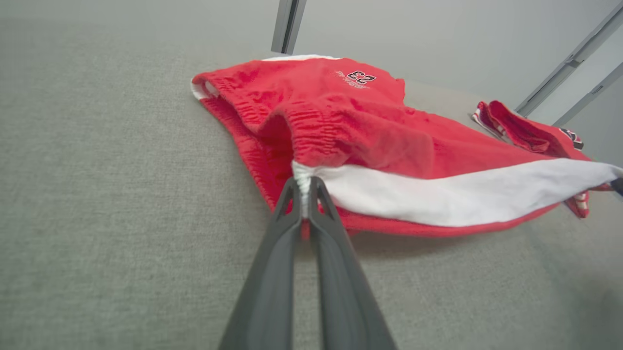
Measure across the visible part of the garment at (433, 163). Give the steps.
Real size ≈ 30.6 cm
Endpoints: (208, 109), (569, 197)
Apparent size = sqrt((569 - 208)^2 + (197 - 109)^2) = 372 px
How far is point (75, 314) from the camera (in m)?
0.105
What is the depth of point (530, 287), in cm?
19.8
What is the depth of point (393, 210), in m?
0.137
